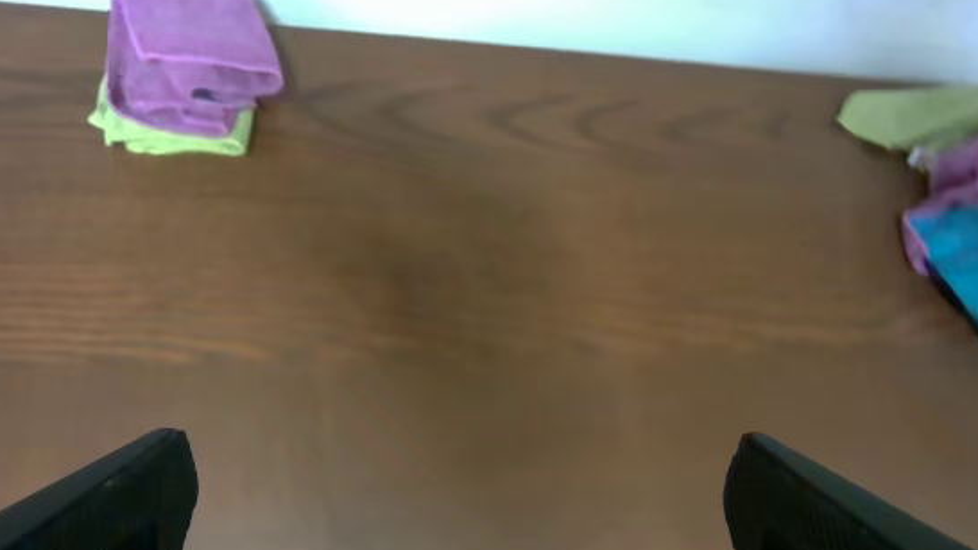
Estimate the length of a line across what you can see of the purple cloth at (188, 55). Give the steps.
Actual size ~ 14.5 cm
Endpoints: (109, 50), (278, 61)
Size in the image = sqrt((278 - 109)**2 + (61 - 50)**2) = 169 px
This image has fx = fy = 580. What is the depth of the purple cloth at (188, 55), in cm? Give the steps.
Distance = focal length * actual size / size in the image = 580 * 14.5 / 169 = 49.8 cm
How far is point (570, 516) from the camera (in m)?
0.449
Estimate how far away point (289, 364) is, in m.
0.459
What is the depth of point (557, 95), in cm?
63.4
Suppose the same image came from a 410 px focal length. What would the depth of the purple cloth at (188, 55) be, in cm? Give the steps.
Distance = focal length * actual size / size in the image = 410 * 14.5 / 169 = 35.2 cm
